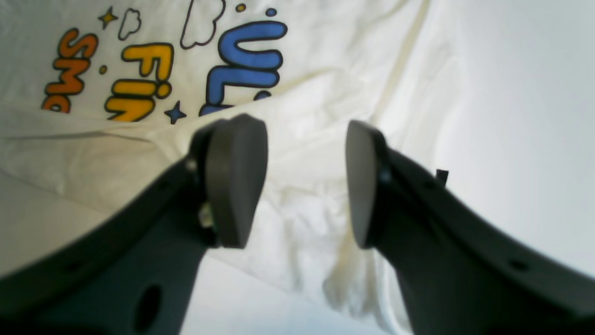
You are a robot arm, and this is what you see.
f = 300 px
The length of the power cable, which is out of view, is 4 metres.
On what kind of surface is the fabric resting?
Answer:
The fabric is resting on a plain, pale surface.
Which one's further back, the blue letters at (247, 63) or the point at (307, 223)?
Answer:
the blue letters
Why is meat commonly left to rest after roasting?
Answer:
Resting allows the meat to retain more of its juices when it is carved.
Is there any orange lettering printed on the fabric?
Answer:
Yes, there is.
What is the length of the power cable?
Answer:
The power cable is 4 metres long.
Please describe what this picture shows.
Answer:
The picture shows two dark gripper fingers above a crumpled white piece of fabric printed with colourful letters, stars and cloud outlines, lying on a pale surface.
